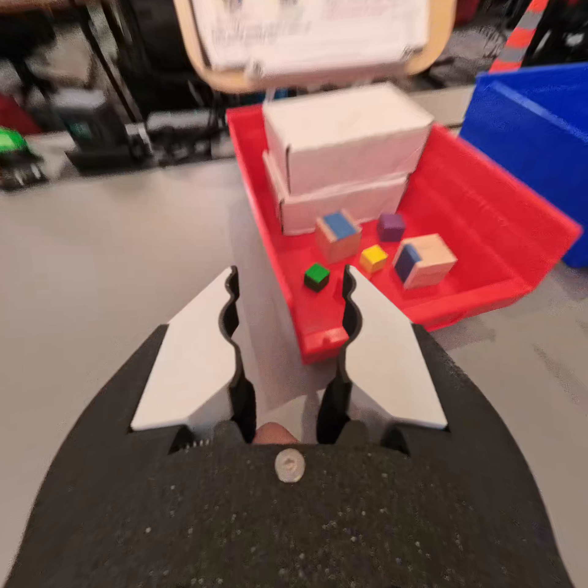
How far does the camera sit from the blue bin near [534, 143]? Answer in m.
About 0.283 m.
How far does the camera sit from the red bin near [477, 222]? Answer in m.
About 0.238 m.
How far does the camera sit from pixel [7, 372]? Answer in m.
About 0.230 m.
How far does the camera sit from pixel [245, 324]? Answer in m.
About 0.252 m.
